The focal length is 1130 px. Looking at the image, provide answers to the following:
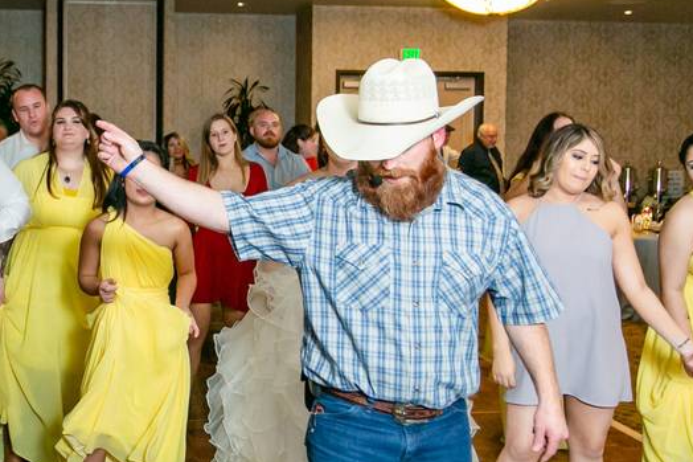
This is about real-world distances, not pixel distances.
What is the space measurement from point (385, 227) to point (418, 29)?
11598 millimetres

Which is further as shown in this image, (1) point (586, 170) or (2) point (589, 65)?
(2) point (589, 65)

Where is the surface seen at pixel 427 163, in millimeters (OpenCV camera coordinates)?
(166, -139, 2351)

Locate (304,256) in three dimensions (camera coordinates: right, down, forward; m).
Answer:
(-0.09, 0.05, 2.40)

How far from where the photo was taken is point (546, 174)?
12.2ft

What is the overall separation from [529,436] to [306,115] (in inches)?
413

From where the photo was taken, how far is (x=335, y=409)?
2.42 m

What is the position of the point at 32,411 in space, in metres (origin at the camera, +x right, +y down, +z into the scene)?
(-1.36, 0.78, 4.79)

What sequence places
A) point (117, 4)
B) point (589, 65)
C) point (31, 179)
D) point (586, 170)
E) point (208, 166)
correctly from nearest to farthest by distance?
1. point (586, 170)
2. point (31, 179)
3. point (208, 166)
4. point (117, 4)
5. point (589, 65)

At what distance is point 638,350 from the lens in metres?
8.65

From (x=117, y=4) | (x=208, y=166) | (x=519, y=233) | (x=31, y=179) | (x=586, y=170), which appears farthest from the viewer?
(x=117, y=4)

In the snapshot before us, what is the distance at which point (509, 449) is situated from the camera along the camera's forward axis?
3659mm

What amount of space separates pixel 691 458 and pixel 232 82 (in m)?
10.7

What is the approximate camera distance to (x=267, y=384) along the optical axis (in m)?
3.85

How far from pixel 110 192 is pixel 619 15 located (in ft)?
38.4

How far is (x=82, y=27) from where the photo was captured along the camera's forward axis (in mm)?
12372

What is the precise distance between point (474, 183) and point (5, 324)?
2.87 metres

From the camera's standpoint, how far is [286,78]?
47.2ft

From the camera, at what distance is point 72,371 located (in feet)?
15.6

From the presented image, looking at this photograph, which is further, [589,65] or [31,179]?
[589,65]

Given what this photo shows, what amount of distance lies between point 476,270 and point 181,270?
6.45ft

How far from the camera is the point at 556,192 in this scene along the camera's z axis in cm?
373

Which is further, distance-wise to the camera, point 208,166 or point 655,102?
point 655,102
